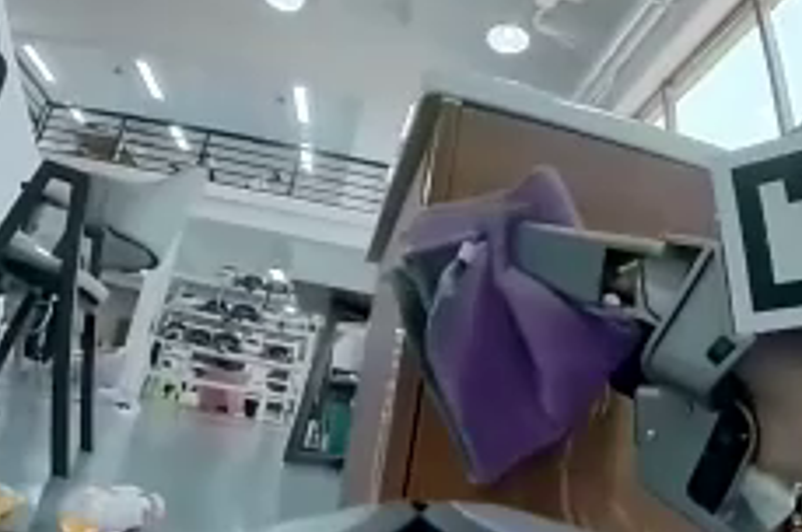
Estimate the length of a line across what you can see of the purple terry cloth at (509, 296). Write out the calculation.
Real size ≈ 13.4 cm
Edges: (469, 202), (567, 430)
Size in the image = √((567 - 469)² + (430 - 202)²) = 248 px
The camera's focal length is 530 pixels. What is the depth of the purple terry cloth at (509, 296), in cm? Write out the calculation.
Depth = focal length · real size / size in the image = 530 · 13.4 / 248 = 28.6 cm
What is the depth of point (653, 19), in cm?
566.8
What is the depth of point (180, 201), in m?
1.294
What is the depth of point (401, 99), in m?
7.612
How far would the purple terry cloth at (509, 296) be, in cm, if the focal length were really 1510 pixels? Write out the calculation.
Depth = focal length · real size / size in the image = 1510 · 13.4 / 248 = 81.6 cm
